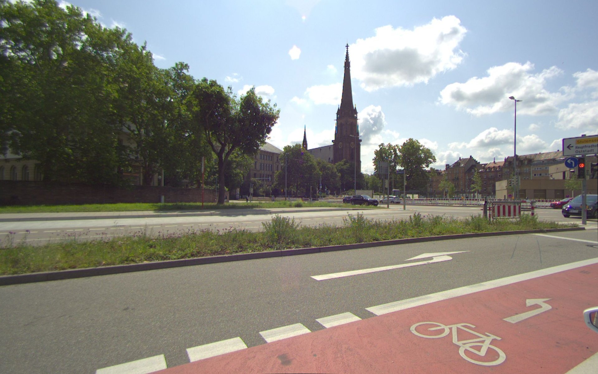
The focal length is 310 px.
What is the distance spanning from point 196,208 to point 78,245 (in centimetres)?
1411

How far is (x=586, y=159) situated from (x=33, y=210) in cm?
7296

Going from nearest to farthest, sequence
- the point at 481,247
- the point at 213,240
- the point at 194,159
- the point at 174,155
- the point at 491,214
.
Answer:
the point at 213,240 → the point at 481,247 → the point at 491,214 → the point at 174,155 → the point at 194,159

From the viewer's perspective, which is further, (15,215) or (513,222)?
(15,215)

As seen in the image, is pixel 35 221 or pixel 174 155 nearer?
pixel 35 221

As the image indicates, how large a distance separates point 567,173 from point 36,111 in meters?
73.9

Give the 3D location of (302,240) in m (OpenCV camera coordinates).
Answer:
(0.04, 1.21, 7.59)

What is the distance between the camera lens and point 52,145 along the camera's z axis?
96.2 feet

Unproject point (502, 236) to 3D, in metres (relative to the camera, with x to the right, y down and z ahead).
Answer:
(6.51, 1.46, 9.90)

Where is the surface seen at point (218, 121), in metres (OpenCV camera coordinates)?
(-7.40, -5.79, 27.37)

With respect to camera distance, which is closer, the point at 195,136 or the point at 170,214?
the point at 170,214

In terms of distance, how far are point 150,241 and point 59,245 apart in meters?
1.56

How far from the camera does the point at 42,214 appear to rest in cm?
1504

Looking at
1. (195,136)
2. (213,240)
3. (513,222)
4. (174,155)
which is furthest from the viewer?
(195,136)

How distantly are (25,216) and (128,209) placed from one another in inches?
187

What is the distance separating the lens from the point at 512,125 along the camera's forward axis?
36.1m

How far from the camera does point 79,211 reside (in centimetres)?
1719

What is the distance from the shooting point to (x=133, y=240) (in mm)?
6857

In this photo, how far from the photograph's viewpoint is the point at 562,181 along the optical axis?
53.6 m

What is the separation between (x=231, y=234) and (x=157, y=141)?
106 feet

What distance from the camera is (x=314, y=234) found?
8285 millimetres

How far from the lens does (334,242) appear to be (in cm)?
758

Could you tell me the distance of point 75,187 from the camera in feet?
105
